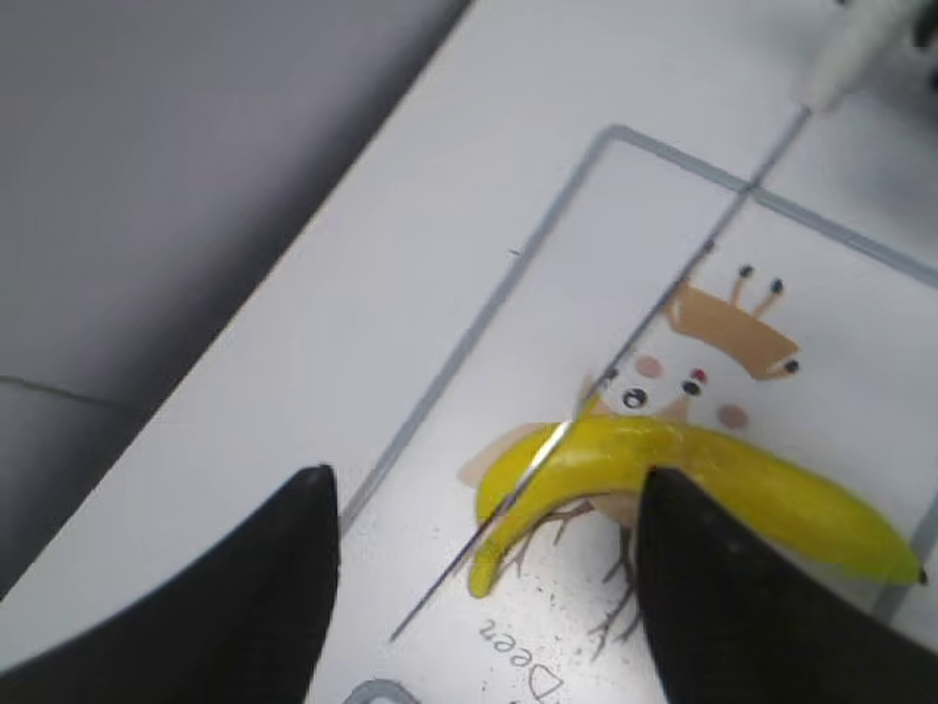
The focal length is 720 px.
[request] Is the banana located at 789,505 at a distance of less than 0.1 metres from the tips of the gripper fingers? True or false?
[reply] False
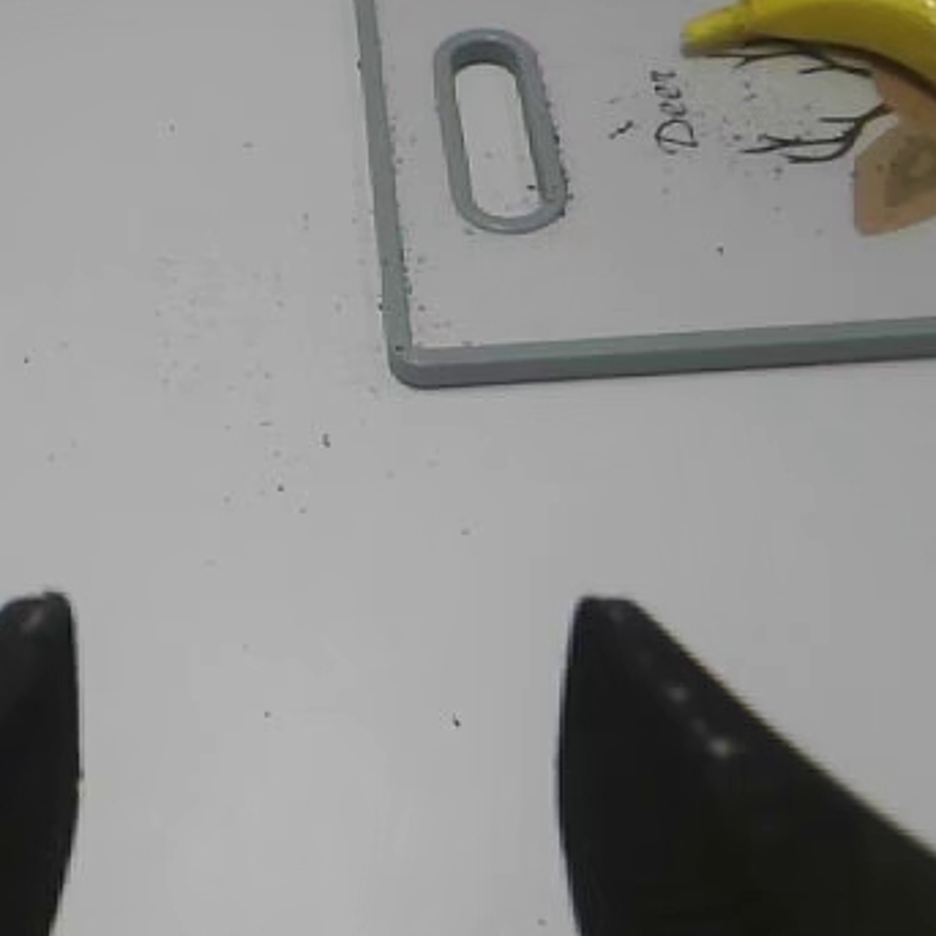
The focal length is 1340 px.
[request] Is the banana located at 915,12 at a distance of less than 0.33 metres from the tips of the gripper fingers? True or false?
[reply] False
